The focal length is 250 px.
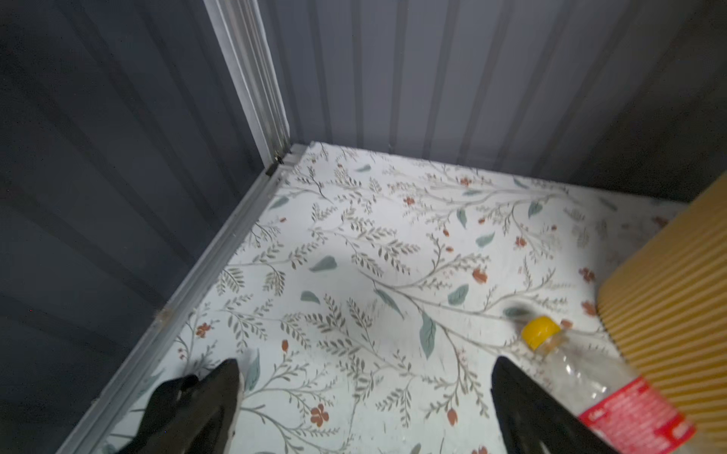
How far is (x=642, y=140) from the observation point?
12.90 inches

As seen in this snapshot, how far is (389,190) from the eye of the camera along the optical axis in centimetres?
36.4

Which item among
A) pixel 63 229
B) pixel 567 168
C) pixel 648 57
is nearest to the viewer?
pixel 63 229

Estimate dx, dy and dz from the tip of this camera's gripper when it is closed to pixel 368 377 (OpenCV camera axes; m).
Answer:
(0.005, 0.072, 0.129)

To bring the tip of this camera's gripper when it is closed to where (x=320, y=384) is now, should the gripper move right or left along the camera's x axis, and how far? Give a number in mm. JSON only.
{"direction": "left", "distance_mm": 37}

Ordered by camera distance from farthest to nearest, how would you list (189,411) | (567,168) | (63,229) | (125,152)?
1. (567,168)
2. (125,152)
3. (63,229)
4. (189,411)

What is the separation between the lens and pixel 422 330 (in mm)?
247

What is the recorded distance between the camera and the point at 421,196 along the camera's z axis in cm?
35.5

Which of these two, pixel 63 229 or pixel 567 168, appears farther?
pixel 567 168

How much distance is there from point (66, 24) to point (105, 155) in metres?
0.091

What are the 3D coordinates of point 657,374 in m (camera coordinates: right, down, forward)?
(0.235, 0.110, 0.204)

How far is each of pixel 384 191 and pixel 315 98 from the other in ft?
0.604

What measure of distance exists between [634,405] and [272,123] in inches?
19.87

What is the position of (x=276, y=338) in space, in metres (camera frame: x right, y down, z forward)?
(-0.084, 0.099, 0.245)

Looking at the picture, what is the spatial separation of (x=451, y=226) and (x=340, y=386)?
0.696ft

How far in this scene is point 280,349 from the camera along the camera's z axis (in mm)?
239

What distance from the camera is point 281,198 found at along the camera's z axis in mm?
358

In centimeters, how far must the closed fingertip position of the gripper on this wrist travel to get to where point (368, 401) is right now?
14.7

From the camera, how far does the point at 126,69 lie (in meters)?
0.232

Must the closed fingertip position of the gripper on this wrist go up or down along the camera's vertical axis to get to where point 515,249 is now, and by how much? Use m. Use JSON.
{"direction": "up", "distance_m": 0.027}

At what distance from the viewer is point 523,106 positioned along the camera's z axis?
336 mm

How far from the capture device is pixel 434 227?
32.3 centimetres

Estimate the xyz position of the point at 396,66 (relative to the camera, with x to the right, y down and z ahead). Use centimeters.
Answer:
(4.3, -20.2, 34.2)

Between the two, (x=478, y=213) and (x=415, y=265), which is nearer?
(x=415, y=265)

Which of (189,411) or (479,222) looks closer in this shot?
(189,411)

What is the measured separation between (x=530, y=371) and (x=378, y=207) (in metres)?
0.227

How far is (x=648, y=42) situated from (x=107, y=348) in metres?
0.631
